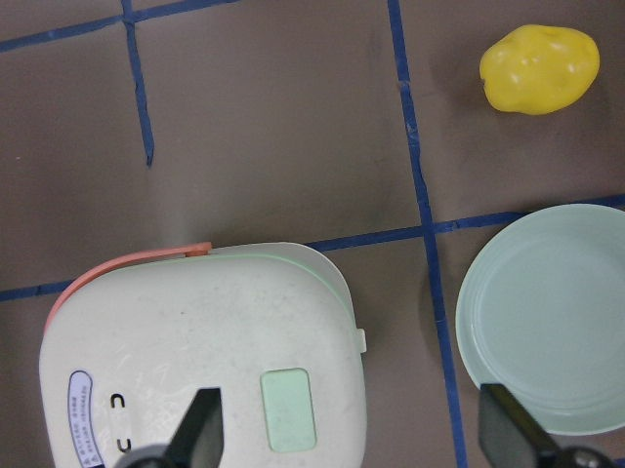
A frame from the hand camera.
Q: What's the camera depth reading for the spot at pixel 136,301? I need it in centimetres.
A: 25 cm
Q: What's the z-distance of the spot at pixel 418,340 from the camera? I need it in centimetres.
A: 41 cm
Q: What depth would a depth sensor at the camera report for the spot at pixel 196,213? I need it in centimetres.
A: 43 cm
Q: how far away is the spot at pixel 340,212 from the camera in this shot
I need it in centimetres.
A: 41 cm
Q: Depth of the spot at pixel 395,134 from the viewer? I need it in centimetres.
A: 41 cm
Q: The spot at pixel 553,389 is how far from the camera? I need it in centimetres.
A: 39 cm
Q: what is distance between the spot at pixel 196,213 and the spot at pixel 340,212
I need it in centimetres.
A: 14 cm
Q: The spot at pixel 563,236 is how far from the camera? I need it in centimetres.
A: 38 cm
